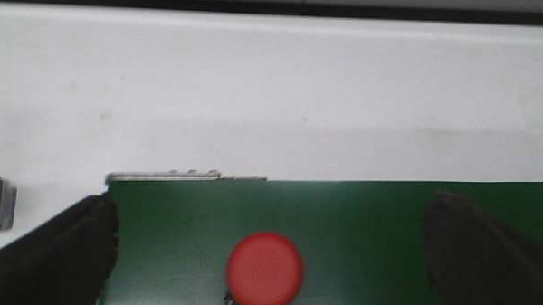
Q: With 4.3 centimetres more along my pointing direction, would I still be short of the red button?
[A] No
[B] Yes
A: B
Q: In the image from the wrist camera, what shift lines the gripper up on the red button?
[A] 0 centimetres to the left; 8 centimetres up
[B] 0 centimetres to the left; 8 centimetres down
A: B
